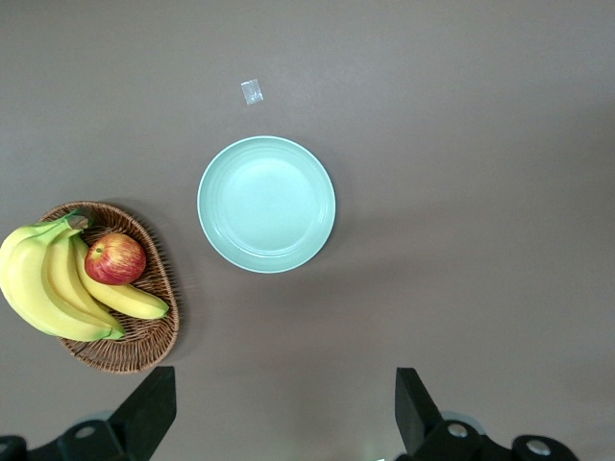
| sideways and up-down end effector shift to the small pale scrap seen at (253, 93) | 71 millimeters left, 228 millimeters up |
| the pale mint-green plate seen at (265, 202) position wrt fingertips | 56 millimeters left, 76 millimeters up, 393 millimeters forward |
| remaining stroke from the fingertips to the small pale scrap seen at (253, 93) | 377 millimeters |
